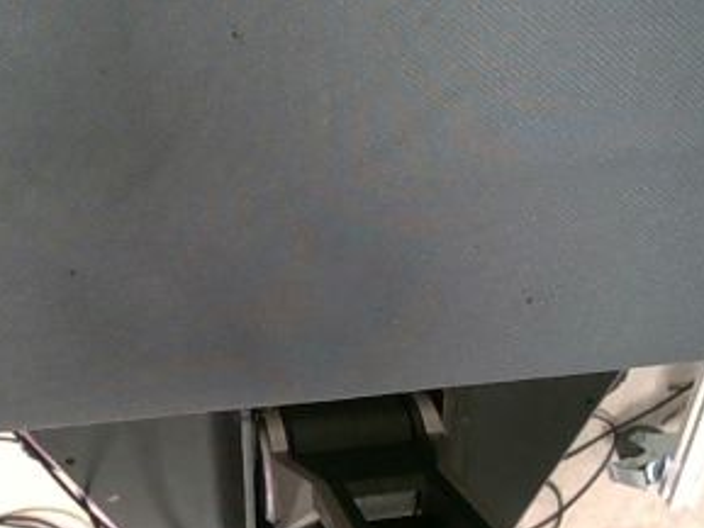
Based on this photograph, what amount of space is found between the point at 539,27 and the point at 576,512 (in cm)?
138.2

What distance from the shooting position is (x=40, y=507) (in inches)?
48.93

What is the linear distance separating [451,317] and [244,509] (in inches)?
29.25

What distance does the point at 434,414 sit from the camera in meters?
0.892

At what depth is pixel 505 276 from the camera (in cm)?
23.1

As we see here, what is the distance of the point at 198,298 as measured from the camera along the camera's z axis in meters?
0.212

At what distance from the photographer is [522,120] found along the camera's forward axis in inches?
8.52

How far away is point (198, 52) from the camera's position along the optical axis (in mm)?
192

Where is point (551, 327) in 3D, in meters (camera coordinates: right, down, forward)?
(0.049, 0.016, 0.240)

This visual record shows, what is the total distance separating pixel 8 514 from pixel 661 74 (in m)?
1.210

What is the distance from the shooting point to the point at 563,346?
24.3cm

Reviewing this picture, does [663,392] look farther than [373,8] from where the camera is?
Yes

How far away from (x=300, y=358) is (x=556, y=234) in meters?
0.067

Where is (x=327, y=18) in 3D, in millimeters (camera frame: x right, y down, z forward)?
(-5, -49, 197)

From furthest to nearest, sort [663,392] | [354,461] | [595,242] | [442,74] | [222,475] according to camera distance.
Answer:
1. [663,392]
2. [222,475]
3. [354,461]
4. [595,242]
5. [442,74]

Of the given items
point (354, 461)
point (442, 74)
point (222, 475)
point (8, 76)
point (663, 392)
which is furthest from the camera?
point (663, 392)

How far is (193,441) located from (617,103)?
73.8 cm

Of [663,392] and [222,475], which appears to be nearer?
[222,475]

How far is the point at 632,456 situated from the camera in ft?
4.561

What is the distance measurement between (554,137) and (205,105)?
0.079 m

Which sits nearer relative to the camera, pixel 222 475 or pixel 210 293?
pixel 210 293

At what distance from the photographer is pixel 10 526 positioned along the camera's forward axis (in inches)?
48.91

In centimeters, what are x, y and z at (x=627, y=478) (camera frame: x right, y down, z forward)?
(40.3, 31.7, 140.9)
